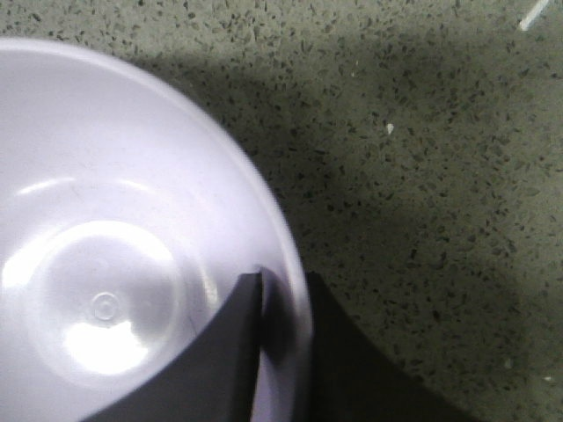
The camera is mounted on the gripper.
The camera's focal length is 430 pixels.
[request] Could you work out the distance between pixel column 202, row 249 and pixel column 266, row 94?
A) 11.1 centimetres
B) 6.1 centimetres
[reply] B)
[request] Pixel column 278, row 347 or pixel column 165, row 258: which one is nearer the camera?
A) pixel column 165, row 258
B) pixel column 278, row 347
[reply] B)
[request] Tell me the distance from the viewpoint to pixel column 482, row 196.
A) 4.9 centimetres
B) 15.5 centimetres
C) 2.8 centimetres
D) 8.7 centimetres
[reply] B)
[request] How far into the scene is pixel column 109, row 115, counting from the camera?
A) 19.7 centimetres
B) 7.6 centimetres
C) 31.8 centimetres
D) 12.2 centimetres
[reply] D)
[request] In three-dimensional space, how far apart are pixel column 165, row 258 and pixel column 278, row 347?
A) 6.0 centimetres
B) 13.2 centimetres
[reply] A)
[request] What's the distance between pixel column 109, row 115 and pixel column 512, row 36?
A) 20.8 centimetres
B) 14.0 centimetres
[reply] B)
